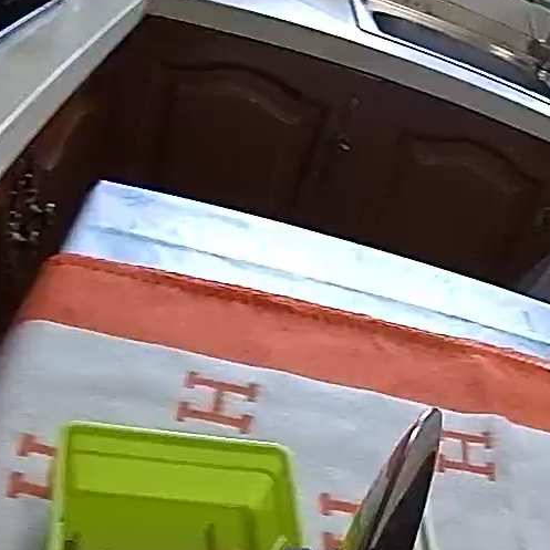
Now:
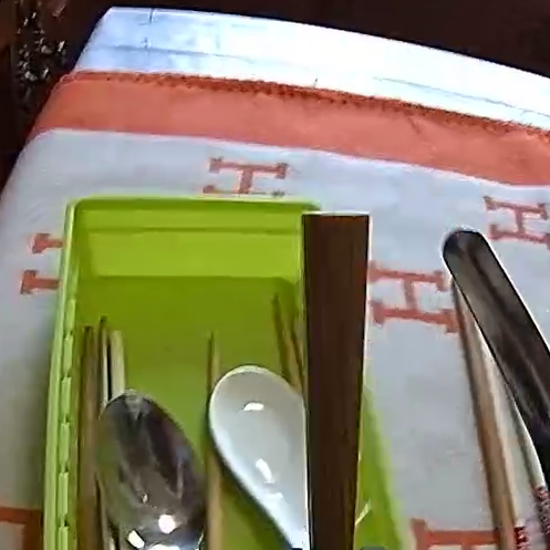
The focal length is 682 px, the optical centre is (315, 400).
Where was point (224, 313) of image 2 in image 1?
[193, 538]
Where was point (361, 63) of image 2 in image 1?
[332, 270]
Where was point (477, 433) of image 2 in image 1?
out of view
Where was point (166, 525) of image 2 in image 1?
out of view
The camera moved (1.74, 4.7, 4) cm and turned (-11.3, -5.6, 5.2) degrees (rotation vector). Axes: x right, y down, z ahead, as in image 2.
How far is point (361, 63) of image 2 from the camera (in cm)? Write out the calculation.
Same point in image 1: (332, 270)
Lens distortion: too large to triangulate
Depth by eye ≈ 50.8 cm
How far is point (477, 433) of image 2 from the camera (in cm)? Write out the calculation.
Same point in image 1: out of view, so can't triangulate
Depth by eye ≈ 31.1 cm
